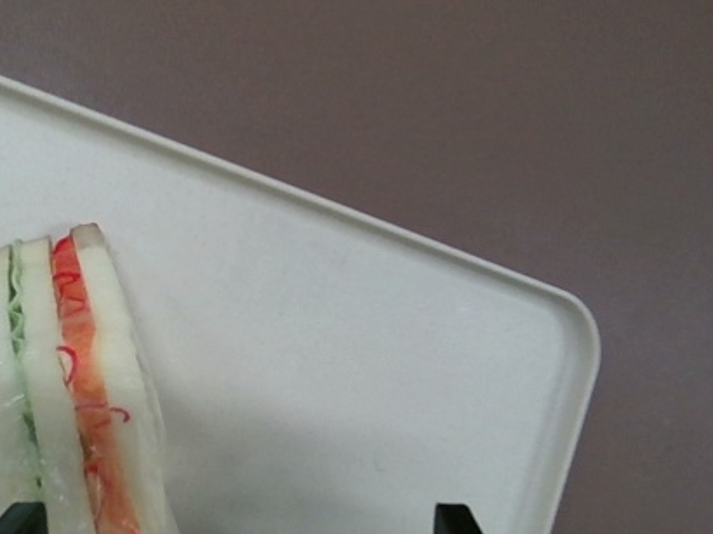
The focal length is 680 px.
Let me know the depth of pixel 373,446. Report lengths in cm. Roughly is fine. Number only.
31
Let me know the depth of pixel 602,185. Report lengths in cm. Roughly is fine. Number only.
36
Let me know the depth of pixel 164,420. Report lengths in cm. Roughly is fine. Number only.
27
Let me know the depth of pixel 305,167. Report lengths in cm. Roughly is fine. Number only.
30
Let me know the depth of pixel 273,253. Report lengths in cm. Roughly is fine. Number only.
29
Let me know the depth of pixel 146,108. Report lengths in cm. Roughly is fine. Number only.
27
